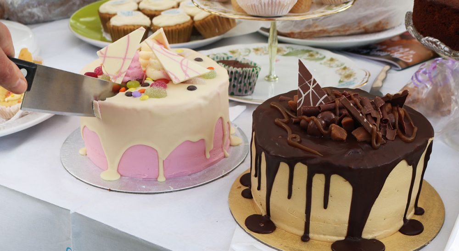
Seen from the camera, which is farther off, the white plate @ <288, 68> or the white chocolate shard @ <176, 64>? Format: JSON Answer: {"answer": "white plate"}
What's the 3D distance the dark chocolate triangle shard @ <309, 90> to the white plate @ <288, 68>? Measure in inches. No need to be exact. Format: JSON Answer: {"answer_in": 14}
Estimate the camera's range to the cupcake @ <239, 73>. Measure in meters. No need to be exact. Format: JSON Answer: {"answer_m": 1.04}
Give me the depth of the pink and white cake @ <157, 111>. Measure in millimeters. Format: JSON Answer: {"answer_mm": 843}
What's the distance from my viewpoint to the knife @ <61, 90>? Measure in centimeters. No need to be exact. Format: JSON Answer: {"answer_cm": 82}
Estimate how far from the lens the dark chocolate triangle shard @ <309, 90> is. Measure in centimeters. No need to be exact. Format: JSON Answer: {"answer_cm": 81}
